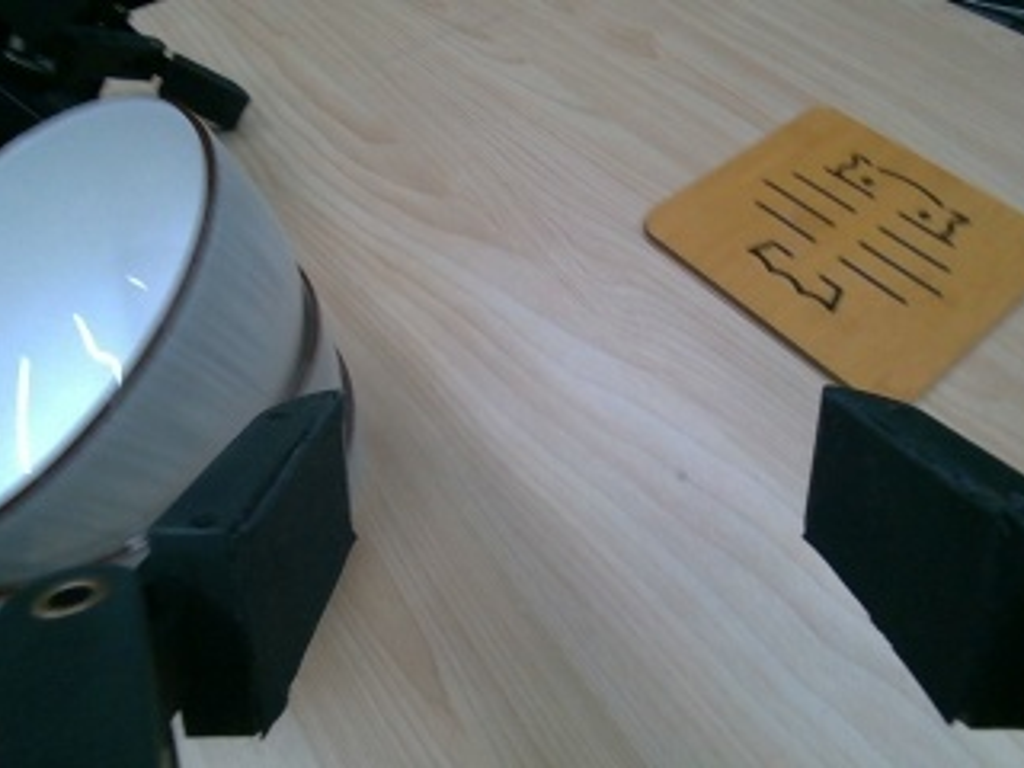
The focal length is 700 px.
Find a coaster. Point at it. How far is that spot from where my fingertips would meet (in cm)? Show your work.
Where the fingertips would meet: pixel (575, 424), depth ≈ 11.2 cm
Coaster: pixel (872, 254), depth ≈ 31.0 cm
Ahead = object depth - fingertip depth = 31.0 - 11.2 = 19.8 cm
Right of the fingertips ≈ 14.8 cm
Down from the fingertips ≈ -6.4 cm
Distance = sqrt(ahead^2 + right^2 + down^2) = sqrt(19.8^2 + 14.8^2 + (-6.4)^2) = 25.5 cm
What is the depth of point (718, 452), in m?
0.263
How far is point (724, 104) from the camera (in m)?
0.378
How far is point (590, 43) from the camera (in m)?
0.412
